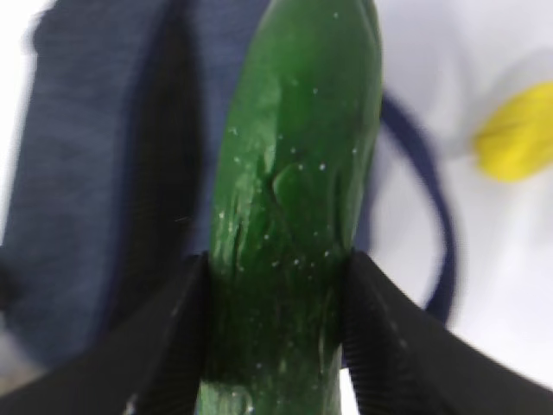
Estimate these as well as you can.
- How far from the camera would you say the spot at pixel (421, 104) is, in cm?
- 30.2 cm.
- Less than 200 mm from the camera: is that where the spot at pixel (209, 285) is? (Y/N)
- Y
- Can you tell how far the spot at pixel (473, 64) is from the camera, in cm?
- 28.9 cm, roughly.
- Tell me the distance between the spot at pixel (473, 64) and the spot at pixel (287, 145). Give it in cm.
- approx 24.2 cm
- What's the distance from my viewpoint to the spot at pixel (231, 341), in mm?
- Somewhere near 105 mm.
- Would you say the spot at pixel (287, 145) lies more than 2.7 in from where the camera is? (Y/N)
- Y
